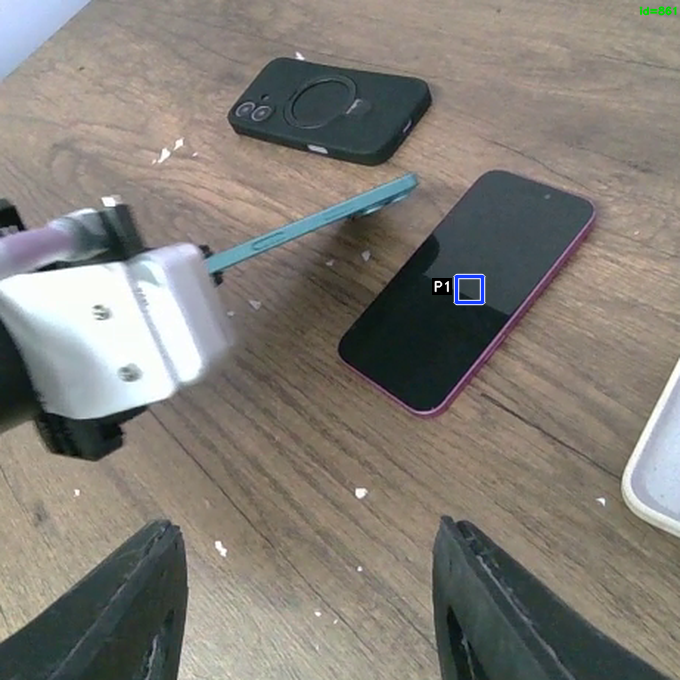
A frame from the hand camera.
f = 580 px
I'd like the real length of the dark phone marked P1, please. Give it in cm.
15 centimetres
